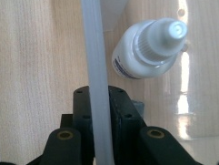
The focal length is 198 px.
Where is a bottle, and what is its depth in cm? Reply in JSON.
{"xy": [147, 48], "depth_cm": 8.6}
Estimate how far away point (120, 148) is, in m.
0.076
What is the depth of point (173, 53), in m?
0.081
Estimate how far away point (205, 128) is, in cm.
15.7
